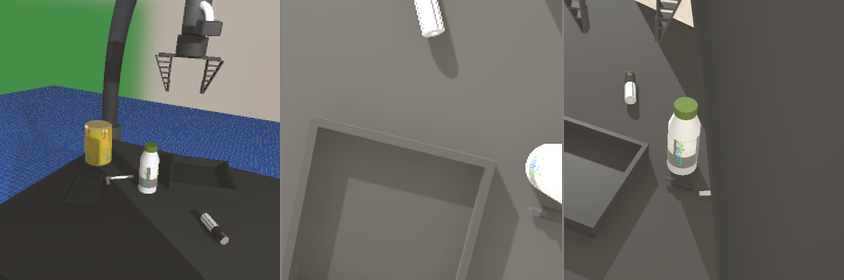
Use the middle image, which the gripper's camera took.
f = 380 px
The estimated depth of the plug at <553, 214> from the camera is 31.6 cm.
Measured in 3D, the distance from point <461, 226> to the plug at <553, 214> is 8.1 cm.
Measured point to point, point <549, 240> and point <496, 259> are 5.1 cm apart.
